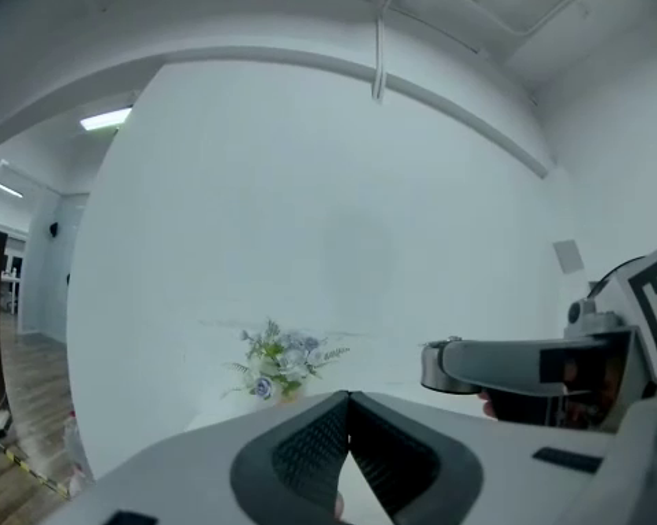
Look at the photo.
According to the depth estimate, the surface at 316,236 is 62.2 cm from the camera.
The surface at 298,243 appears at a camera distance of 61.0 cm.
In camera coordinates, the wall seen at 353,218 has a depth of 65.1 cm.
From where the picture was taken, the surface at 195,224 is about 57.7 cm away.
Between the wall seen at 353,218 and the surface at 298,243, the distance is 18.9 cm.
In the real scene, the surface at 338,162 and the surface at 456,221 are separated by 48.9 cm, point to point.
